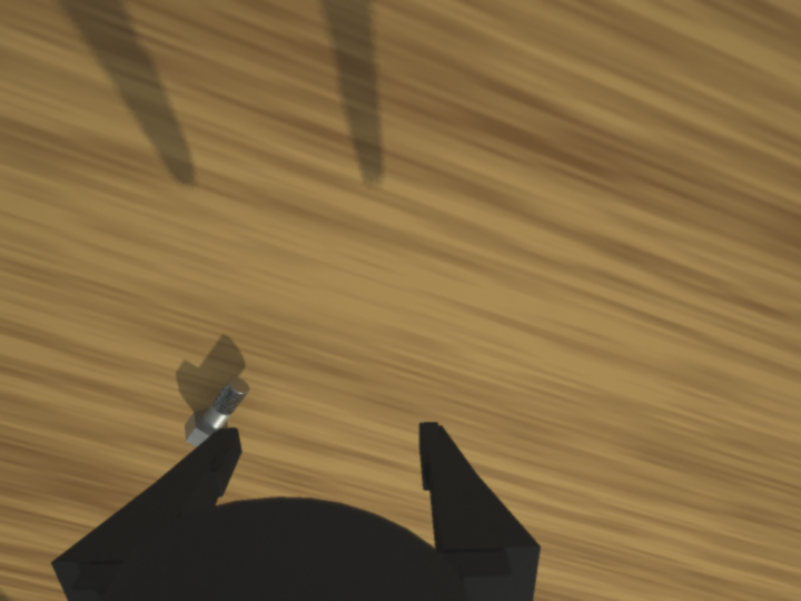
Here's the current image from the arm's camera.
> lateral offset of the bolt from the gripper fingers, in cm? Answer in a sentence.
For the fingers to line up with the bolt, the hand should shift 5.5cm to the left.
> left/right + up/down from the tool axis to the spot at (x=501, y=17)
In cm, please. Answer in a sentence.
The end effector points straight at the spot at (x=501, y=17) after shifting 6.0cm to the right and 13.3cm up.
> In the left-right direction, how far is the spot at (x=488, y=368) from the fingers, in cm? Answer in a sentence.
With respect to the gripper tips, the lateral displacement of the spot at (x=488, y=368) is 6.5cm to the right.
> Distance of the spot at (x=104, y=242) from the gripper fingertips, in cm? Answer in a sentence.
The spot at (x=104, y=242) lies roughly 12.2cm from the fingertips.
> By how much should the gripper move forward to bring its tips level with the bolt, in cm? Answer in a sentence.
For the fingertips to be even with the bolt, the arm must advance 3.8cm.
